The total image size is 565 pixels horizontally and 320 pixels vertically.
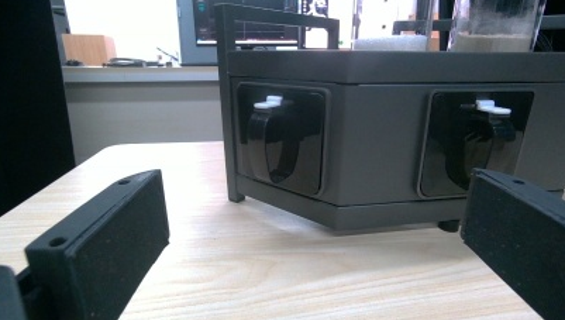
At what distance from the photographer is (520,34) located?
23.0 cm

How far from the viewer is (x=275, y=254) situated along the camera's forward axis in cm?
23.5

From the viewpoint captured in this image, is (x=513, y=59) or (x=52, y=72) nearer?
(x=513, y=59)

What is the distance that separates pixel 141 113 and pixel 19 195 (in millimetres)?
604

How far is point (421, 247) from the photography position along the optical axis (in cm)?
24.7

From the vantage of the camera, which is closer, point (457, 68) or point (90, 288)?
point (90, 288)

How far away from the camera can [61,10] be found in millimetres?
3751

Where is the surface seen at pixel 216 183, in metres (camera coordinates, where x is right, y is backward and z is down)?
(-0.080, -0.371, 0.029)

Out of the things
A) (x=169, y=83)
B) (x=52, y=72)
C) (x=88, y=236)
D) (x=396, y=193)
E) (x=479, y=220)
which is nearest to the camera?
(x=88, y=236)

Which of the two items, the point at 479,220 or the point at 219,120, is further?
the point at 219,120

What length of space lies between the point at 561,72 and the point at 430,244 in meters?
0.16

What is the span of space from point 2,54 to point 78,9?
11.206ft

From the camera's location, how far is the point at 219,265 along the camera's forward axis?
22.0cm

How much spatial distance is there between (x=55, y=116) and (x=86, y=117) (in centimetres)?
32.9

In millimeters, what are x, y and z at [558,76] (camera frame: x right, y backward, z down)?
(208, -229, -63)

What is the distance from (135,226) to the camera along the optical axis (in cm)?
7.7

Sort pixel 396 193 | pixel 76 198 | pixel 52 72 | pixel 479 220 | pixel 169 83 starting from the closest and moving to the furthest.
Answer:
pixel 479 220, pixel 396 193, pixel 76 198, pixel 52 72, pixel 169 83

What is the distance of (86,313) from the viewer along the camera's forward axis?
5.9 cm

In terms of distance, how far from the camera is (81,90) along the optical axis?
1437 mm

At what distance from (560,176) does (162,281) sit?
0.33 m

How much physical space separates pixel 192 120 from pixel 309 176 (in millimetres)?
1424

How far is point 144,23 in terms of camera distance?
147.49 inches

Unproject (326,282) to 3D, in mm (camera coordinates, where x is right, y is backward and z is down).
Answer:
(29, -205, 82)
